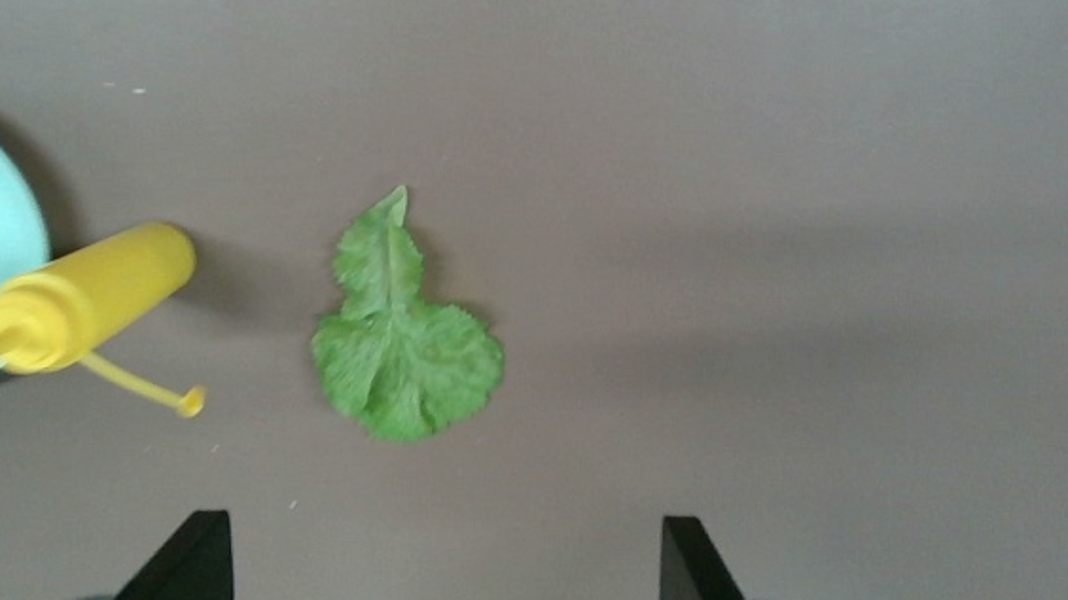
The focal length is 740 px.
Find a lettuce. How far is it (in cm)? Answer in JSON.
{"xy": [406, 347], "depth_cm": 48.1}
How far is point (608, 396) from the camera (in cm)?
51.0
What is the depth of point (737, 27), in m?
0.451
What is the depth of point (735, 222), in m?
0.482
